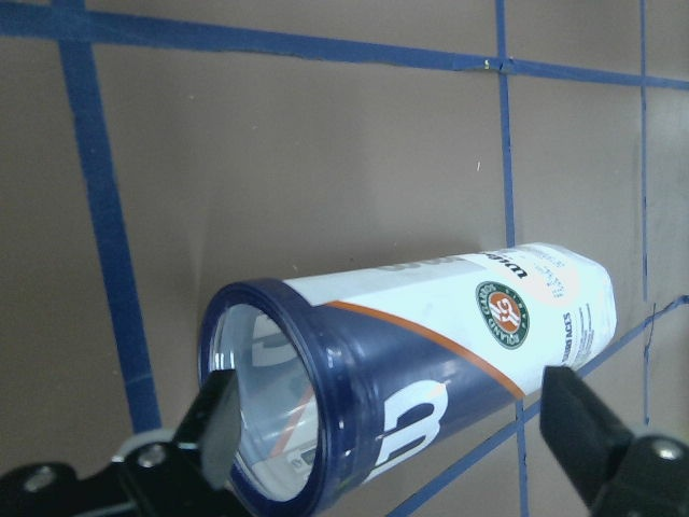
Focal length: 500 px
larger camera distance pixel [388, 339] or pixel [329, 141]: pixel [329, 141]
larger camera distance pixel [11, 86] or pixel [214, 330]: pixel [214, 330]
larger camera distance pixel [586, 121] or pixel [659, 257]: pixel [659, 257]
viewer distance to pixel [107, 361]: 0.17 m
